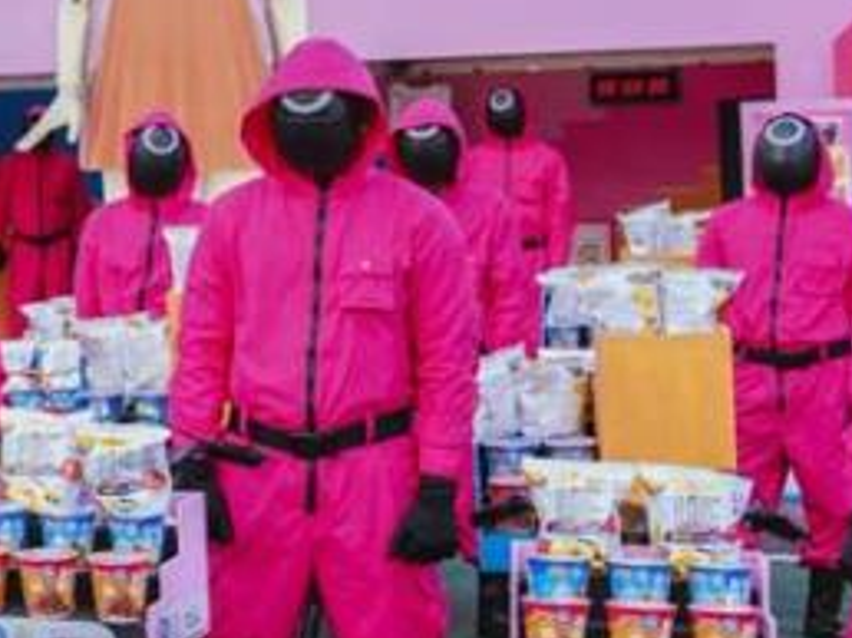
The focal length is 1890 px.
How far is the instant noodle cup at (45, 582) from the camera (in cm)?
427.7
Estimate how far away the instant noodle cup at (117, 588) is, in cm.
423.4
